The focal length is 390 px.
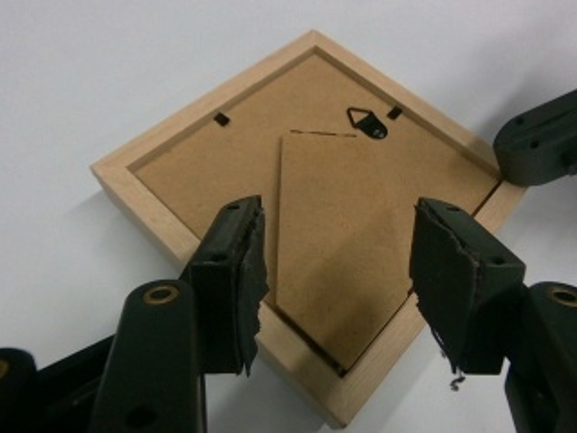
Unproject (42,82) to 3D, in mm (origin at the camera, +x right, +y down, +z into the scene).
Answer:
(-125, -68, 202)

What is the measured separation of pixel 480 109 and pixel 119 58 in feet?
0.646

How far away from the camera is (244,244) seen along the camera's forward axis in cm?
8.3

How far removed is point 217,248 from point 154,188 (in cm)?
7.5

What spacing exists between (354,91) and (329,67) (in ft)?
0.058

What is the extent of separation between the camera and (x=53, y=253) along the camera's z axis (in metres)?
0.157

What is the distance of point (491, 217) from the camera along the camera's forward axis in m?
0.141

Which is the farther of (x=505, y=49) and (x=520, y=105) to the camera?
(x=505, y=49)

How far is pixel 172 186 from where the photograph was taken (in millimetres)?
144

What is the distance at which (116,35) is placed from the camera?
0.728 ft

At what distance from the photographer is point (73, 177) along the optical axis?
6.88 inches

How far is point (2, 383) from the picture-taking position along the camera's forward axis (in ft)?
0.180

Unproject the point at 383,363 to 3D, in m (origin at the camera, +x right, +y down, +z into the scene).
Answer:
(0.028, 0.043, 0.114)

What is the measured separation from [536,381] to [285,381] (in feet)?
0.258

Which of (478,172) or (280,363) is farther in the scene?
(478,172)

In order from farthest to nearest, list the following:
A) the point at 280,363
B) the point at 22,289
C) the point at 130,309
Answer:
the point at 22,289, the point at 280,363, the point at 130,309

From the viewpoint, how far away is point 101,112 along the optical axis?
19.4 centimetres
